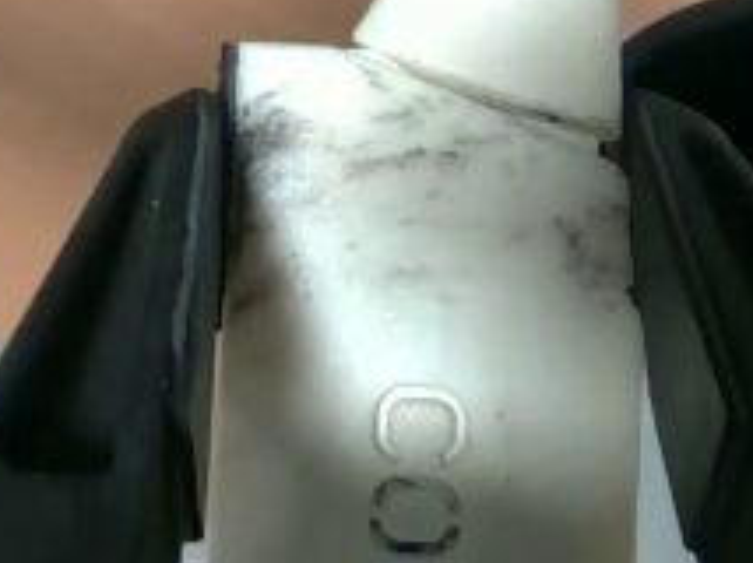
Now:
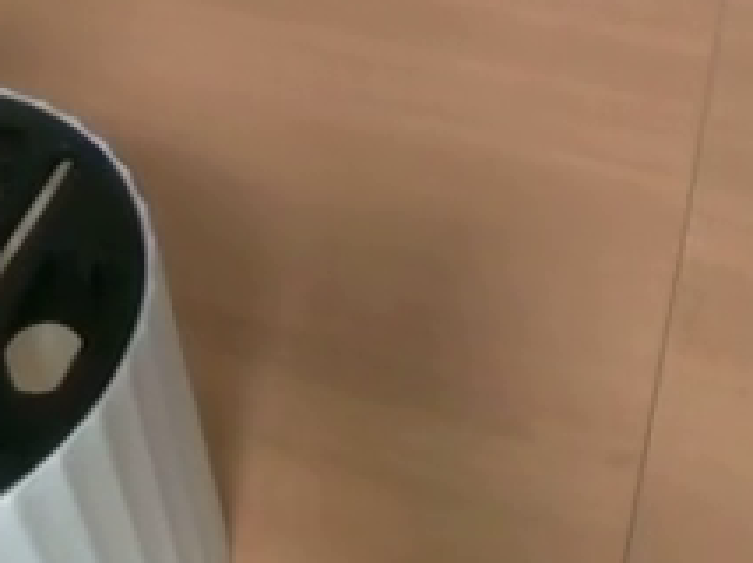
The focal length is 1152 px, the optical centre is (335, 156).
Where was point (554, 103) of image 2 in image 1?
out of view
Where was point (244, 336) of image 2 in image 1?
out of view
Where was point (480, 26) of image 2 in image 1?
out of view
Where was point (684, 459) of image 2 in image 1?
out of view
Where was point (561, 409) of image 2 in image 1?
out of view
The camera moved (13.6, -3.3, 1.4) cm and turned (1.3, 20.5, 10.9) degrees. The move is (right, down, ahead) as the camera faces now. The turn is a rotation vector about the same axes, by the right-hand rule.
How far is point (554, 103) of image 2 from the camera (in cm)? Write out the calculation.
Match in image 1: out of view, so can't triangulate
Depth ~ 59.4 cm
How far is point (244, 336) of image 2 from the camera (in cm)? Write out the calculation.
Match in image 1: out of view, so can't triangulate
Depth ~ 50.1 cm
